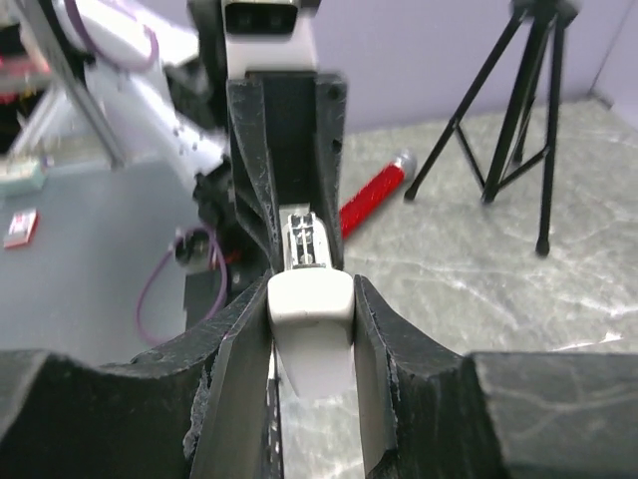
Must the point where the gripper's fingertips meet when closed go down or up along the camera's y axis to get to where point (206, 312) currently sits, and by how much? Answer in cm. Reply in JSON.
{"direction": "down", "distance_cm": 8.6}

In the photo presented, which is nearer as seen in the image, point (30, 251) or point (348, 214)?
point (348, 214)

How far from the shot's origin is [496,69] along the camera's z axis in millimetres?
782

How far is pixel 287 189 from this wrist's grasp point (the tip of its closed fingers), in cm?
15.7

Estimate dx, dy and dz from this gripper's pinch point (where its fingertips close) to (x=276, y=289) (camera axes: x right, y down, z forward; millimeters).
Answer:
(-10, -2, -26)

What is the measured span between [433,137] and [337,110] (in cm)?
57.6

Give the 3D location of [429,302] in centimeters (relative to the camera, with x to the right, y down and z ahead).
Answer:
(14.0, 8.9, 53.4)

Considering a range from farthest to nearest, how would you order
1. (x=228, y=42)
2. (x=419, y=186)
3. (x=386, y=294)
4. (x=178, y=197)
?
(x=178, y=197)
(x=419, y=186)
(x=386, y=294)
(x=228, y=42)

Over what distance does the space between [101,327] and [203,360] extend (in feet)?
1.855

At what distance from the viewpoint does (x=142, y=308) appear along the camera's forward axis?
1.837 ft

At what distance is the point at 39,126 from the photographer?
906mm

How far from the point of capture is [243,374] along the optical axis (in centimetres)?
9.4

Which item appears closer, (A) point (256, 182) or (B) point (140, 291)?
(A) point (256, 182)

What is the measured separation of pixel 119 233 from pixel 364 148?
0.472 metres

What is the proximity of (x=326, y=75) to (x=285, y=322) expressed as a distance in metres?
0.187

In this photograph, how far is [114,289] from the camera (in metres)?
0.587

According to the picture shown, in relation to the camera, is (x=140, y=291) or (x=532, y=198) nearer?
(x=140, y=291)

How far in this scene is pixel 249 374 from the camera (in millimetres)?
101

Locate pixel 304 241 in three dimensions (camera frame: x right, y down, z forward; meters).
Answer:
(-0.009, 0.002, 0.155)

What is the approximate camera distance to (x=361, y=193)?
2.076ft

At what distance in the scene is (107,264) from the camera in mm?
620

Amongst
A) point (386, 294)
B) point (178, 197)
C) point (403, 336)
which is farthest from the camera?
point (178, 197)

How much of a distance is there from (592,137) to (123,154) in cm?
91.8

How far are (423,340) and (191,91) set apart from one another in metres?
0.340

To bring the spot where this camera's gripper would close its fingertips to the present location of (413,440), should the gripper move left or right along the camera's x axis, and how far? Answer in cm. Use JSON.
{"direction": "right", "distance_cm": 1.8}

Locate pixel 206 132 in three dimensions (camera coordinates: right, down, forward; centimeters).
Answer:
(-11.6, -10.2, 37.8)

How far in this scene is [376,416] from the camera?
7.6 centimetres
